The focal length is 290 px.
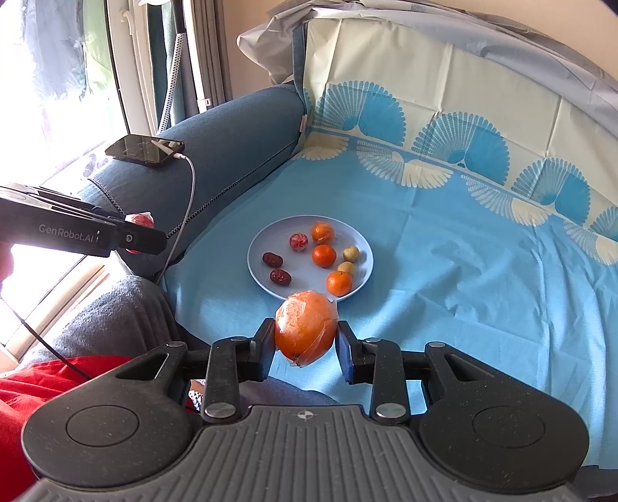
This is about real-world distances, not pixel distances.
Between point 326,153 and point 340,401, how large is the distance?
2.129 feet

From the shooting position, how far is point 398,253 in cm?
50.0

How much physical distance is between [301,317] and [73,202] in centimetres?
21.1

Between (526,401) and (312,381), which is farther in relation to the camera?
(312,381)

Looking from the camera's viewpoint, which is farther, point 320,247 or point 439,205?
point 439,205

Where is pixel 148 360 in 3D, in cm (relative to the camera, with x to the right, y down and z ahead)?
(-5.0, 3.2, 7.8)

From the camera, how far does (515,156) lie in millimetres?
586

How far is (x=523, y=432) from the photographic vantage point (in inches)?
1.55

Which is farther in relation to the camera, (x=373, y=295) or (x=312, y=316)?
(x=373, y=295)

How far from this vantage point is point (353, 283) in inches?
17.01

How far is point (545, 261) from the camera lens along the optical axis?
1.531 ft

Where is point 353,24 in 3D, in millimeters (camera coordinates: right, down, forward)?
(127, -640, 592)

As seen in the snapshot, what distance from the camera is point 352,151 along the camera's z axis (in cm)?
77.0

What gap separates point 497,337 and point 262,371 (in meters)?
0.417

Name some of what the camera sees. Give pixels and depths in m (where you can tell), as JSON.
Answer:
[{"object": "film-wrapped orange fruit", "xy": [306, 329]}, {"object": "pale blue plate", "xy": [260, 267], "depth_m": 0.460}]

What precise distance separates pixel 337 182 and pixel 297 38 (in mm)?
481

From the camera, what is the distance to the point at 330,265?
46.7 centimetres

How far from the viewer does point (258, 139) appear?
623 mm
